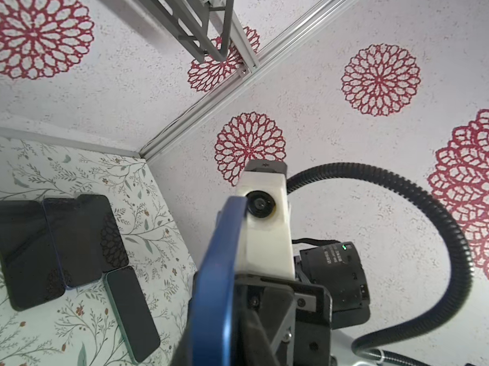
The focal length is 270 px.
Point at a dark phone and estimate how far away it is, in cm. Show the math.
Pixel: (67, 222)
Endpoints: (60, 197), (85, 284)
Size in the image = sqrt((85 - 60)**2 + (284 - 197)**2) = 91 px
Physical size ~ 14.4 cm
Distance = focal length * physical size / size in the image = 270 * 14.4 / 91 = 42.7 cm
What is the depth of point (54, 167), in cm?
50.4
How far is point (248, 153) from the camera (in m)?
0.76
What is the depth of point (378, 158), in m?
0.65
